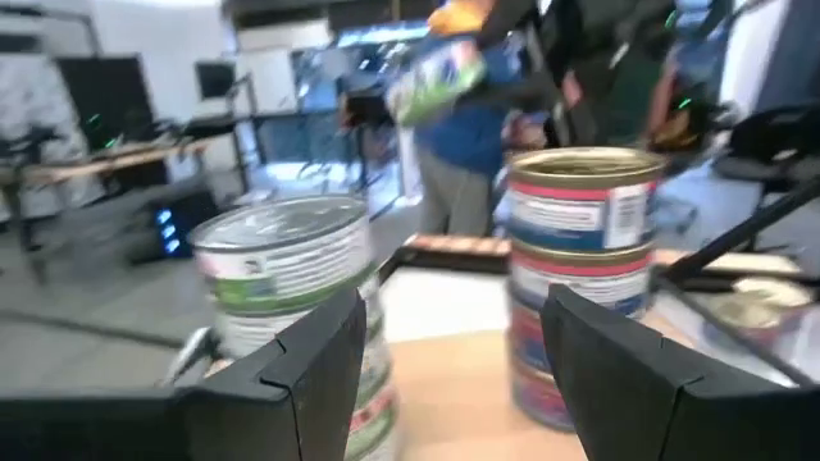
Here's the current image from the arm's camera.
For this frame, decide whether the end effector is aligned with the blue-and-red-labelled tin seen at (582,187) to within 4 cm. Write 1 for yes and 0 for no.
0
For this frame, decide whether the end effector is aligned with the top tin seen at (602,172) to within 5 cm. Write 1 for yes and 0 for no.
0
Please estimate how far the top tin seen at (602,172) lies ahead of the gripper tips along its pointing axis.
Approx. 10.9 cm.
